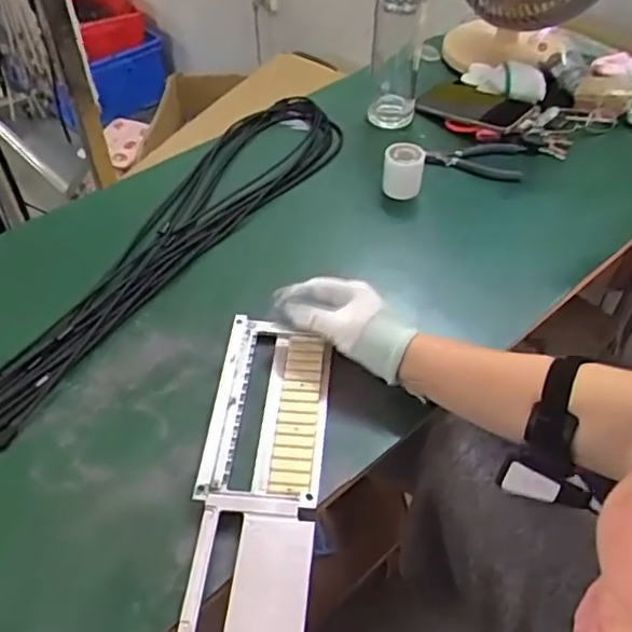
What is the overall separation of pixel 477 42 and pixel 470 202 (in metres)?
0.394

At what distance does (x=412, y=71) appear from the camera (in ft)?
3.388

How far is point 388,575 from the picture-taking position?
969mm

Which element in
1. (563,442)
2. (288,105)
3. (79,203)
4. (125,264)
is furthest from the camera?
(288,105)

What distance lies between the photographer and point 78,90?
4.143 ft

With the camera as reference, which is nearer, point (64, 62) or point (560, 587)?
point (560, 587)

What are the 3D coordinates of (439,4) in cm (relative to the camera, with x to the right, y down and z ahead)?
(20.5, -51.7, 109.3)

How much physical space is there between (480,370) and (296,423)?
16.7 centimetres

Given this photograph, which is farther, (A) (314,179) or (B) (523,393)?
(A) (314,179)

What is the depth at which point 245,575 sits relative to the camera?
0.507m

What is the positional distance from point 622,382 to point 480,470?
0.146 metres

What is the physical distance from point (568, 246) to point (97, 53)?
1851 mm

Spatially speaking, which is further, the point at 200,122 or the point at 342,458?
the point at 200,122

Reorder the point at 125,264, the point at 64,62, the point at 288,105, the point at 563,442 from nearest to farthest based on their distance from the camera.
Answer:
the point at 563,442
the point at 125,264
the point at 288,105
the point at 64,62

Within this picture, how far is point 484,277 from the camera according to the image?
32.69 inches

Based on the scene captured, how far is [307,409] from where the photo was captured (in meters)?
0.593

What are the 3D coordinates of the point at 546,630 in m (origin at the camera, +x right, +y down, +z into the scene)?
(0.189, 0.258, 0.539)

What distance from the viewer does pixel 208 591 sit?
49.2 cm

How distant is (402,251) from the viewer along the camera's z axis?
0.819 meters

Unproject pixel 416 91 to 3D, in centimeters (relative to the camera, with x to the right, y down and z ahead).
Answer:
(15.4, -34.4, 100.5)

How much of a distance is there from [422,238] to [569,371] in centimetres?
32.7

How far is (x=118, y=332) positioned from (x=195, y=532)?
0.236 meters

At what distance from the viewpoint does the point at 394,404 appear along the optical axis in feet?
1.988
